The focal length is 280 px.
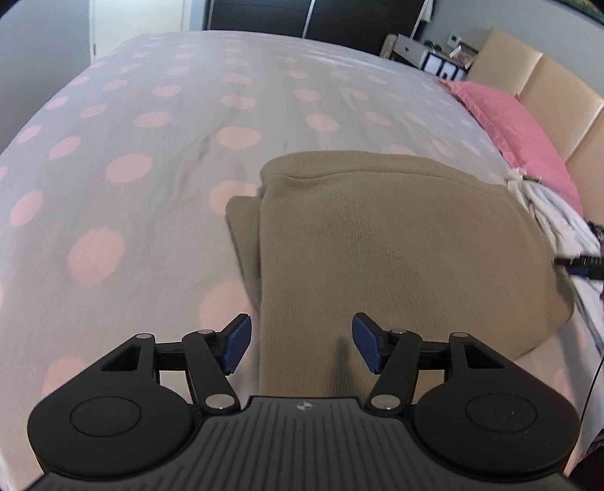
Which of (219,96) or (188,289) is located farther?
(219,96)

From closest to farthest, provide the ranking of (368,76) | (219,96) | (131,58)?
1. (219,96)
2. (131,58)
3. (368,76)

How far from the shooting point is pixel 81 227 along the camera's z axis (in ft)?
0.874

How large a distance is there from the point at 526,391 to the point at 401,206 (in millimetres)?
239

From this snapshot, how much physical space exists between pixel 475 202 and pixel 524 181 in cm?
39.9

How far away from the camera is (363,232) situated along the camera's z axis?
247 mm

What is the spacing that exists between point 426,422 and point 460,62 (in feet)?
7.037

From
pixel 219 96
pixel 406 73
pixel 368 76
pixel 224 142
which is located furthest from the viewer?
pixel 406 73

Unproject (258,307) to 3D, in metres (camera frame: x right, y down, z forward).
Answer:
(-0.044, 0.053, 0.265)

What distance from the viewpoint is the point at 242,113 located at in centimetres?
49.1

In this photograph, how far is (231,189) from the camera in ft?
1.173

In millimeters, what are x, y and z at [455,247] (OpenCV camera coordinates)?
(165, -5, 278)

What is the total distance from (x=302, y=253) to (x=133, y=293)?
172 mm

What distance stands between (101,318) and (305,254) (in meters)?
0.208

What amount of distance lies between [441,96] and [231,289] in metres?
1.222

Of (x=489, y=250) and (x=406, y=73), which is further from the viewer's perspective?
(x=406, y=73)

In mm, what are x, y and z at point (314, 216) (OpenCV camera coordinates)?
(9, -32, 260)

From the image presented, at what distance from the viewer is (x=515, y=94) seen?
1043mm

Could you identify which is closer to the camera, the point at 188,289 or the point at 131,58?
the point at 188,289

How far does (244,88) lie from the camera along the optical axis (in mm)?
565

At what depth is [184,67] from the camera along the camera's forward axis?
61.2cm

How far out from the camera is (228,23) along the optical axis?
1.599m

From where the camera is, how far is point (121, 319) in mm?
224
